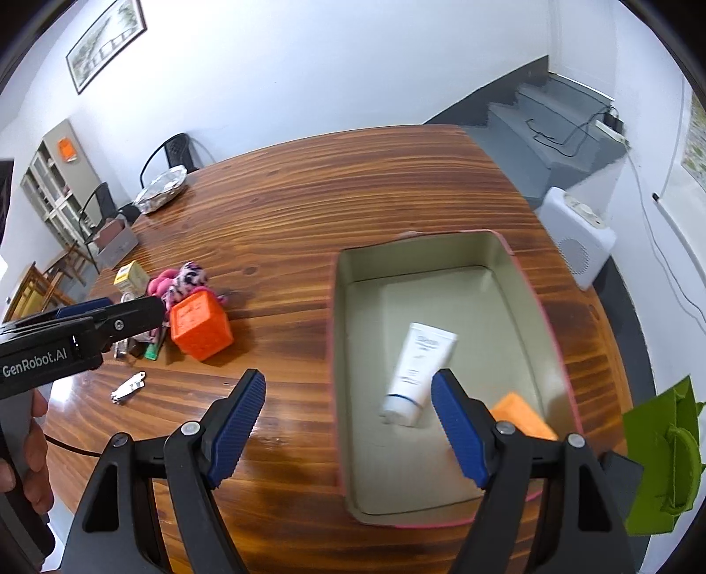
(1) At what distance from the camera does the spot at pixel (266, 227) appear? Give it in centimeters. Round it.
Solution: 42
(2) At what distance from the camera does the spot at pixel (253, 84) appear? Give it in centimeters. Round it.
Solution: 133
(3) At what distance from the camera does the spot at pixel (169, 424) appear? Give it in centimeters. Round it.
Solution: 24
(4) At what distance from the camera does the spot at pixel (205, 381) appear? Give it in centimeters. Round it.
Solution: 27
